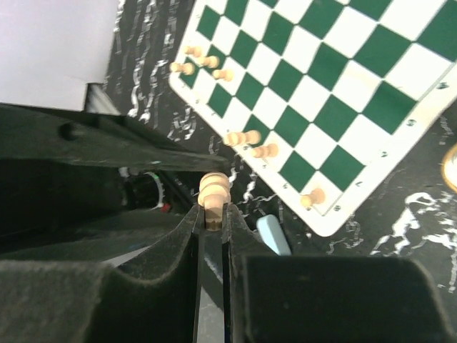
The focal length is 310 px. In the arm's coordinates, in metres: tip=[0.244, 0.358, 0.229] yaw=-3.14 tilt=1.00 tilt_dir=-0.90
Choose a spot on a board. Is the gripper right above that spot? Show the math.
Board: pixel (354, 68)
Going straight down, the gripper lands at: (368, 167)
Error right in the image ≈ -0.018 m
Error up in the image ≈ 0.095 m
Image right, in the arm's axes = (cos(yaw), sin(yaw)) = (cos(-3.14), sin(-3.14)) = (-1.000, -0.002)
Image up, in the arm's axes = (-sin(yaw), cos(yaw)) = (0.002, -1.000)
Move = error right × image right + error up × image up = -0.018 × (-1.000, -0.002) + 0.095 × (0.002, -1.000) = (0.018, -0.095) m
Target = tip + move = (0.244, 0.358) + (0.018, -0.095) = (0.262, 0.263) m
Distance to move = √(0.018² + (-0.095)²) = 0.097 m
Lined up (within 0.02 m)? 0.097 ≥ 0.02, so no
